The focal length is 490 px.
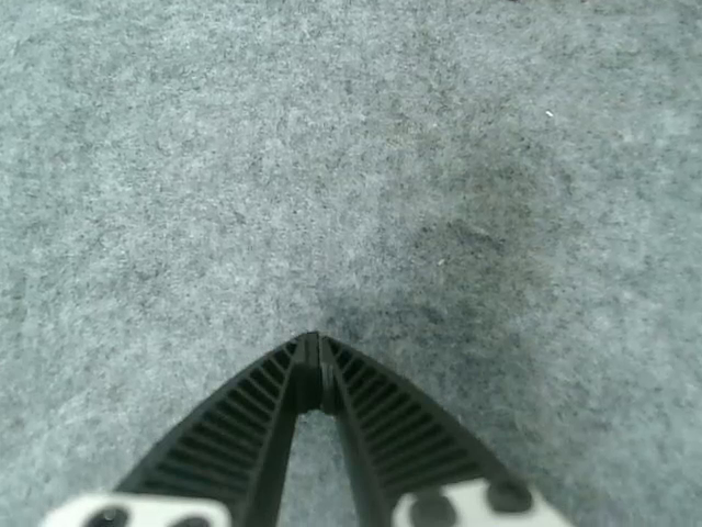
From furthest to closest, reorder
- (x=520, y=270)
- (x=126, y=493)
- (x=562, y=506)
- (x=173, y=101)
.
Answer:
1. (x=173, y=101)
2. (x=520, y=270)
3. (x=562, y=506)
4. (x=126, y=493)

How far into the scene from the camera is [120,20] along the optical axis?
197 millimetres

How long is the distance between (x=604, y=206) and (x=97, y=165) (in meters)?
0.179

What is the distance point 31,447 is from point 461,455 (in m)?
0.134

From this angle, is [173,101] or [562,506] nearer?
[562,506]

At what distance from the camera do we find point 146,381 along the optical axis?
155 millimetres

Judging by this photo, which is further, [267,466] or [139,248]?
[139,248]

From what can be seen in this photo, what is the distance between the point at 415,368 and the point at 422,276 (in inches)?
1.19

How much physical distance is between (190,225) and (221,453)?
10.1cm

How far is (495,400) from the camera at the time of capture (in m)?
0.153

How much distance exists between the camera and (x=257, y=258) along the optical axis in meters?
0.167

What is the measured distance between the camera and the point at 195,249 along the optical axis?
0.168 metres

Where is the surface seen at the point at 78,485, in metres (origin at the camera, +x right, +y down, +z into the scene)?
(-0.079, 0.065, 0.145)

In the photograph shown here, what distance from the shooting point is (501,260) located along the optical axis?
0.544 ft

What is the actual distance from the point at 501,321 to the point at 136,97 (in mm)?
154

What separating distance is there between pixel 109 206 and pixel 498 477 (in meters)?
0.152

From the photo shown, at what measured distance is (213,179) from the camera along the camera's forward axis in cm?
17.6

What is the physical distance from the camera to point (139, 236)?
17.0 cm

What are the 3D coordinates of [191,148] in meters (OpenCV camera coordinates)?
(-0.057, -0.041, 0.179)

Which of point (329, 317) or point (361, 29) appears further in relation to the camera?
point (361, 29)

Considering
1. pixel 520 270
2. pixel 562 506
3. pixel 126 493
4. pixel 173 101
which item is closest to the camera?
pixel 126 493

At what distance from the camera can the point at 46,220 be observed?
172 millimetres

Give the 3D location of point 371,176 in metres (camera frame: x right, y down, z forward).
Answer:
(0.008, -0.031, 0.175)
